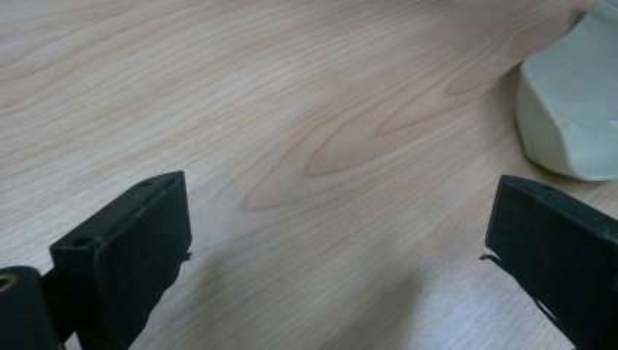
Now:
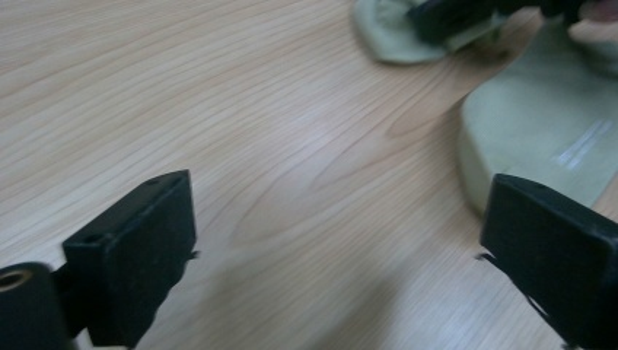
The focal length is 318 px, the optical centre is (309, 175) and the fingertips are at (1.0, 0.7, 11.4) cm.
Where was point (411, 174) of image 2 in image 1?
[470, 127]
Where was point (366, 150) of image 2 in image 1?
[426, 105]
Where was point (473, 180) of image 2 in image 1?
[532, 136]
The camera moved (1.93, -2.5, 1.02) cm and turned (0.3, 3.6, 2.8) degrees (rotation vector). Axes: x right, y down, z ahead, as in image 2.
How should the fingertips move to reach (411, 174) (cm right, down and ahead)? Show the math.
Match in image 1: (470, 127)
Lens distortion: small
With the camera's turn undone = (470, 127) rotated by (-0.3, -3.6, -2.8) degrees = (443, 123)
Parallax in y = 123 − 174 = -51 px
Pixels from centre = 123 − 175 = -52 px
Depth = (focal length × move down − pixels from centre × move ahead) ÷ parallax = (318 × (-2.5) − (-52) × 1.02) ÷ (-51) = (-795 − (-53.04)) ÷ (-51) = -741.96 ÷ (-51) = 14.5 cm
Right of the camera = (x − centre x) × depth ÷ focal length = (411 − 309) × 14.5 ÷ 318 = 4.7 cm
Down from the camera = (y − centre y) × depth ÷ focal length = (174 − 175) × 14.5 ÷ 318 = 0.0 cm
Offset = (right, down, depth) − fingertips = (4.7, 0.0, 14.5) − (1.0, 0.7, 11.4) = (3.7, -0.7, 3.1) cm
Would closing now pinch that exact spot? no
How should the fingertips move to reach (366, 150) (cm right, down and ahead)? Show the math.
Match in image 1: (426, 105)
Lens distortion: small
With the camera's turn undone = (426, 105) rotated by (-0.3, -3.6, -2.8) degrees = (400, 103)
Parallax in y = 103 − 150 = -47 px
Pixels from centre = 103 − 175 = -72 px
Depth = (focal length × move down − pixels from centre × move ahead) ÷ parallax = (318 × (-2.5) − (-72) × 1.02) ÷ (-47) = (-795 − (-73.44)) ÷ (-47) = -721.56 ÷ (-47) = 15.4 cm
Right of the camera = (x − centre x) × depth ÷ focal length = (366 − 309) × 15.4 ÷ 318 = 2.8 cm
Down from the camera = (y − centre y) × depth ÷ focal length = (150 − 175) × 15.4 ÷ 318 = -1.2 cm
Offset = (right, down, depth) − fingertips = (2.8, -1.2, 15.4) − (1.0, 0.7, 11.4) = (1.8, -1.9, 4.0) cm
Would closing now pinch that exact spot? no
